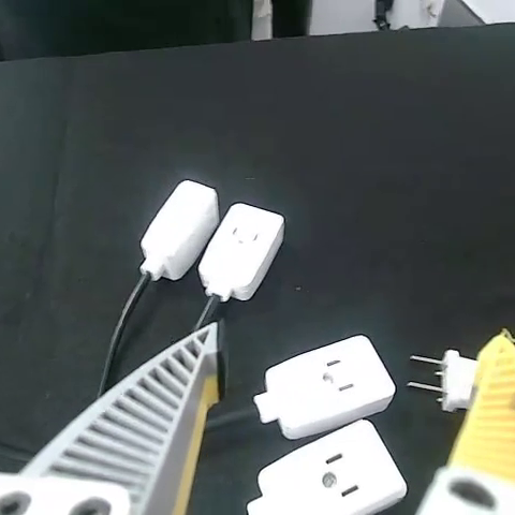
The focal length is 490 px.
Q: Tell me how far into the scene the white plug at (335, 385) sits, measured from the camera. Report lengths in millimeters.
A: 219 millimeters.
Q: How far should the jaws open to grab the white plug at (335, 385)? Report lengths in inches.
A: Best guess: 1.3 inches.
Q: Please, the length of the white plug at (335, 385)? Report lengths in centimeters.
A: Probably 6.1 centimeters.
